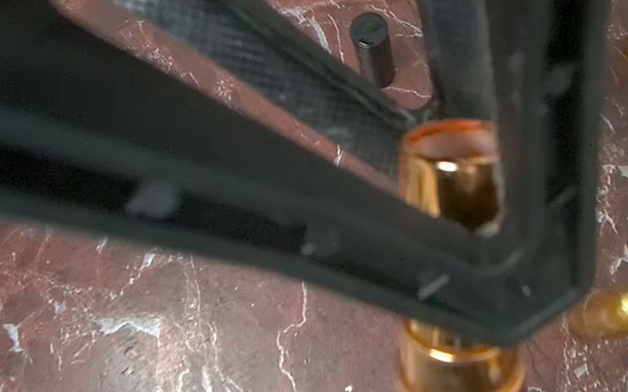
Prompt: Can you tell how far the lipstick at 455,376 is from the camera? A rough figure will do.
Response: It's roughly 0.08 meters from the lens.

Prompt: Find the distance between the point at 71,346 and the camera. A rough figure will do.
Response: It's about 0.31 meters away.

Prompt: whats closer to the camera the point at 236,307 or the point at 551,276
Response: The point at 551,276 is closer to the camera.

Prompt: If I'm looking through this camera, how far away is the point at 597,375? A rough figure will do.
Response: Depth: 0.25 meters.

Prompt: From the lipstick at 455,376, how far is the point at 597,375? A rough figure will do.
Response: I get 0.22 meters.

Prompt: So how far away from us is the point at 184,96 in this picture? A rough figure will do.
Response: That's 0.05 meters.

